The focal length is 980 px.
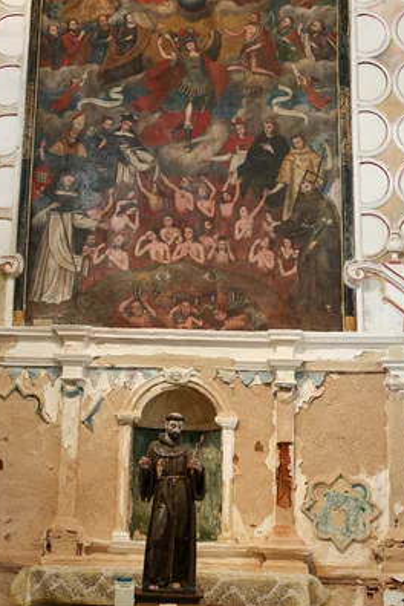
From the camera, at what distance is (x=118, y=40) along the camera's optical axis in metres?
10.1

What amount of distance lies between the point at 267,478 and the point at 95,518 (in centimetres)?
160

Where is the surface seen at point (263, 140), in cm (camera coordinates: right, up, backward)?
(61, 162, -977)

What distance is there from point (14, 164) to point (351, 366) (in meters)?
3.86

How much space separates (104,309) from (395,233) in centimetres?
286

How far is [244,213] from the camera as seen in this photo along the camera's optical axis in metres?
9.60

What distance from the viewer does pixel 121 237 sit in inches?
376

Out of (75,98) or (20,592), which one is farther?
(75,98)

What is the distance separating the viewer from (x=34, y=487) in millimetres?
8865

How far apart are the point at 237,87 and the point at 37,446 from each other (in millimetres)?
4068

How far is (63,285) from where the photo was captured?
9449 mm

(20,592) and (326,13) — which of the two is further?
(326,13)

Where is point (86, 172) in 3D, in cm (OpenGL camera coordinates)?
(-115, 130, -974)

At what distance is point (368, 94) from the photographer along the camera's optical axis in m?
9.87

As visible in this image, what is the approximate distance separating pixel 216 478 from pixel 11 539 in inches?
77.5

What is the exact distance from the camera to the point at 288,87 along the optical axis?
9902 millimetres

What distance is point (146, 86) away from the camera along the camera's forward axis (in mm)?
9939

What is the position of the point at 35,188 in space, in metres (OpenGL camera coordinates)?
(-1.65, 1.13, -9.70)

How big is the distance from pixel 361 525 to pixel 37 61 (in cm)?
559

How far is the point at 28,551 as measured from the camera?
8.74 meters

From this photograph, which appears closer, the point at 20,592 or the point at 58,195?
the point at 20,592
